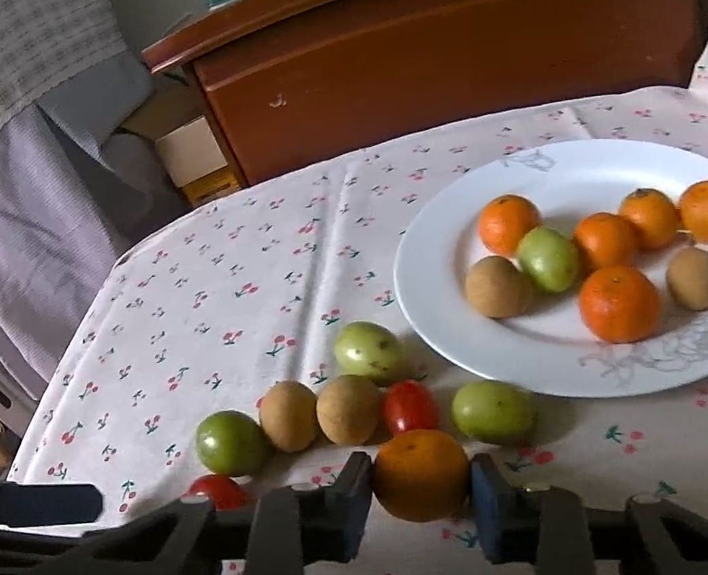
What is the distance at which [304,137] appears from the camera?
1.433ft

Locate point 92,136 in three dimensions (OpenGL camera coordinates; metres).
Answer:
(-0.321, 0.189, -0.540)

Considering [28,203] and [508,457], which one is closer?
[508,457]

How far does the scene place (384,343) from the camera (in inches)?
8.35

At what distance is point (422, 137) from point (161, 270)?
0.801 ft

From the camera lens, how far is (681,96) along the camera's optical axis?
0.332m

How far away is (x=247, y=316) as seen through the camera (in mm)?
309

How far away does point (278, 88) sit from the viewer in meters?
0.410

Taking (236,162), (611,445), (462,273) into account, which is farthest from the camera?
(236,162)

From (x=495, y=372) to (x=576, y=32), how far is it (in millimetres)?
314

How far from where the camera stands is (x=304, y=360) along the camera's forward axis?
255mm

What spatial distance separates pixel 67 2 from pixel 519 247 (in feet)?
2.153

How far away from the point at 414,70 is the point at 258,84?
0.432 ft

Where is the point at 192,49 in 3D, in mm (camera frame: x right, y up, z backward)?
(-139, 201, -379)

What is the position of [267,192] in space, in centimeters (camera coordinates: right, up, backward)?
(-7.6, 8.4, -43.9)

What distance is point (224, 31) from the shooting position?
367mm

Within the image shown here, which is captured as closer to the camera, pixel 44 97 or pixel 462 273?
pixel 462 273

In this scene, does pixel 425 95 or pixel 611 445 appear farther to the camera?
pixel 425 95

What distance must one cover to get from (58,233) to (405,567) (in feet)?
1.962

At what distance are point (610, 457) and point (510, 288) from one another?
0.272 ft

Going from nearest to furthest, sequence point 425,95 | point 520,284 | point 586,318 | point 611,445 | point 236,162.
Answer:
point 611,445 < point 586,318 < point 520,284 < point 425,95 < point 236,162

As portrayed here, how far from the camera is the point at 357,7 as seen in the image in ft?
1.171

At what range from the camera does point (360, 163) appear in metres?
0.414
